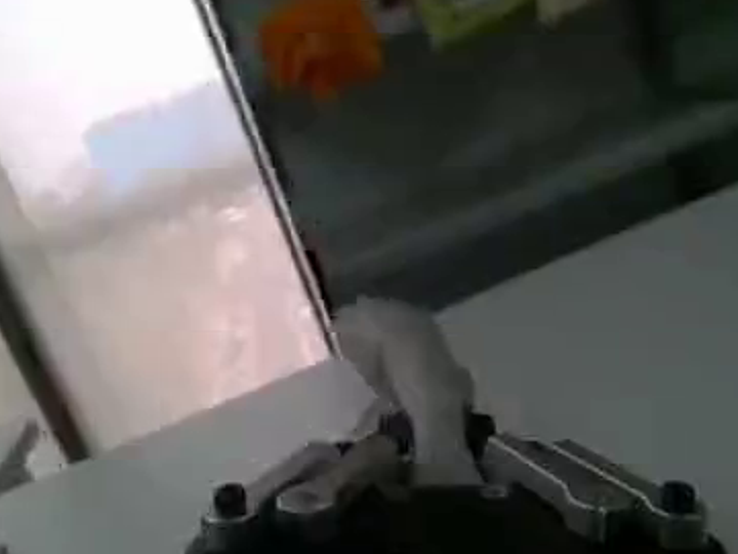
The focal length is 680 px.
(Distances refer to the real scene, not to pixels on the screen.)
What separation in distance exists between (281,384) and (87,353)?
4.181 feet

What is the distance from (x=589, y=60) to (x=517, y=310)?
46.70 inches

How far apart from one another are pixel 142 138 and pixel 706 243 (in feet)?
4.448

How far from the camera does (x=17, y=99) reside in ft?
5.069

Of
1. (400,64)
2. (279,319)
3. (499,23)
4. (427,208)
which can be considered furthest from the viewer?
(279,319)

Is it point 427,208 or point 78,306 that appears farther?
point 78,306

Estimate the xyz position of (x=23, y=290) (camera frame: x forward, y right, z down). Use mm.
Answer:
(1642, -826, 31)

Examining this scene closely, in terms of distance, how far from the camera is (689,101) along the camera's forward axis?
4.683ft

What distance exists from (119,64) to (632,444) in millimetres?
1510

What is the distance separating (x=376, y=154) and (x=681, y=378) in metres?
1.166

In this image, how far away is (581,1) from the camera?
44.20 inches

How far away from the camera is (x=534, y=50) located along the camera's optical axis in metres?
1.510

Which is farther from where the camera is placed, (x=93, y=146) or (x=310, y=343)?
(x=310, y=343)

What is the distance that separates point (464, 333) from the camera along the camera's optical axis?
1.808 ft

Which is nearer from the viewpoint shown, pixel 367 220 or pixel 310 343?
pixel 367 220

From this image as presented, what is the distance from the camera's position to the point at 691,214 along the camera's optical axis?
2.021 ft

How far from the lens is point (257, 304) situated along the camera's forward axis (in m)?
1.719

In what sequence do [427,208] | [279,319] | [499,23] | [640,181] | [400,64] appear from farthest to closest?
[279,319], [640,181], [400,64], [427,208], [499,23]

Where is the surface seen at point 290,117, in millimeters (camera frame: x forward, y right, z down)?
(1439, -167, -338)

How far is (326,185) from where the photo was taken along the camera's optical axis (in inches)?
58.31

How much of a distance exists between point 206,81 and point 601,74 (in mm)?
924

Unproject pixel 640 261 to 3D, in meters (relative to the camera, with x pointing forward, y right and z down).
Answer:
(0.558, 0.228, -0.013)

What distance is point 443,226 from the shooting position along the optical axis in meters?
1.157
